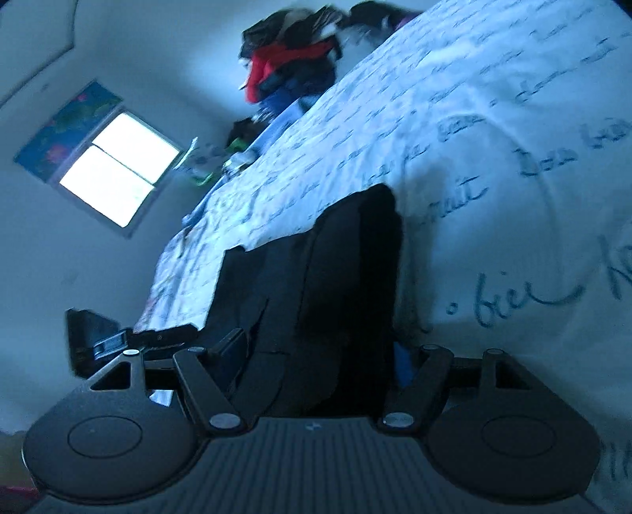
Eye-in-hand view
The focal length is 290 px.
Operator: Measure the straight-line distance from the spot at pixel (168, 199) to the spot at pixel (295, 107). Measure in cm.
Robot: approx 196 cm
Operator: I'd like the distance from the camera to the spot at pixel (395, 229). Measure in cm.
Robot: The spot at pixel (395, 229) sits about 16 cm away.
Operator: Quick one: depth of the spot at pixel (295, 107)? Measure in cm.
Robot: Roughly 100 cm from the viewpoint.
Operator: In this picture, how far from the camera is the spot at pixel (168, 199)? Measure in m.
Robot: That's 2.47 m.
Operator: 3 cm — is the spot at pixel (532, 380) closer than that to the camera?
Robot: nope
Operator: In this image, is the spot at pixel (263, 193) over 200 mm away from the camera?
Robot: yep
